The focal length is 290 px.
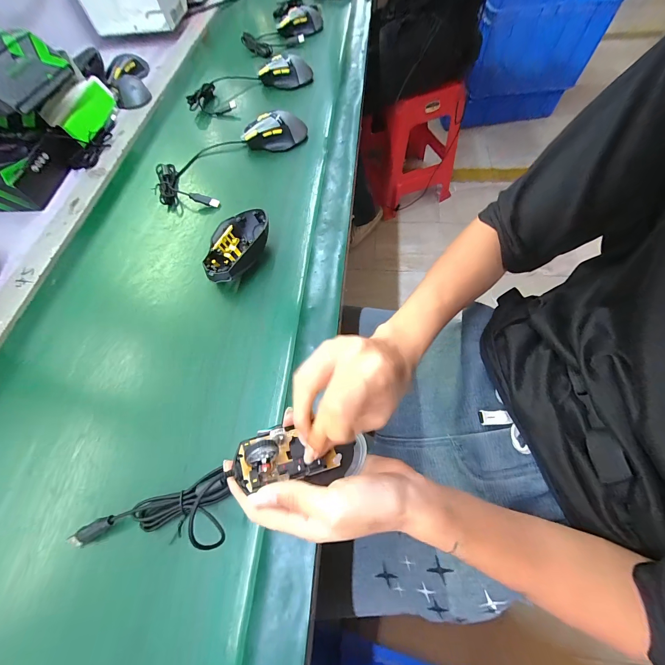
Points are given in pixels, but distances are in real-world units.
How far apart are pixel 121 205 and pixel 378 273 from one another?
95.1 cm

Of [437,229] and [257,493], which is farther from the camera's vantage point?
[437,229]

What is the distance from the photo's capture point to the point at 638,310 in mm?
228

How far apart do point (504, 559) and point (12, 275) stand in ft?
2.280

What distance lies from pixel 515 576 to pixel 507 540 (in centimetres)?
2.4

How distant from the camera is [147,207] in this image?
0.492 metres

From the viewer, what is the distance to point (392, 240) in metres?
1.363

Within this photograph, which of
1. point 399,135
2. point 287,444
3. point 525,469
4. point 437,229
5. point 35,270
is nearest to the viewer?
point 287,444

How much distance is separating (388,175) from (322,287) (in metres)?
1.590

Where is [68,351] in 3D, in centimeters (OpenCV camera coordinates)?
(-34.2, 2.5, 38.1)

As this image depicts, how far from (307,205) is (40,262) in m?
0.417

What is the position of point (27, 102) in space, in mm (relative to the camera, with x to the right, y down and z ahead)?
(-483, -364, 465)

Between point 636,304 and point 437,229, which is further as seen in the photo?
point 437,229

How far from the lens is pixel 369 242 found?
51.28 inches

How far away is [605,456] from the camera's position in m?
0.251

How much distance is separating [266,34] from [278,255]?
698mm

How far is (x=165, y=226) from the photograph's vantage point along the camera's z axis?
468mm

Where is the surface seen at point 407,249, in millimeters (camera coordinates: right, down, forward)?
(338, -372, 1317)

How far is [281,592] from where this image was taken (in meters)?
0.253

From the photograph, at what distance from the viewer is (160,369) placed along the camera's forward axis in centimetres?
35.7

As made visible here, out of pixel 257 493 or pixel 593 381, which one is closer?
pixel 257 493

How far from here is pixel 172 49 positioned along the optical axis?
813 millimetres

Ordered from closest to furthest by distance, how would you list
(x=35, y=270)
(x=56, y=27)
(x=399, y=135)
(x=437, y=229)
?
1. (x=35, y=270)
2. (x=56, y=27)
3. (x=399, y=135)
4. (x=437, y=229)
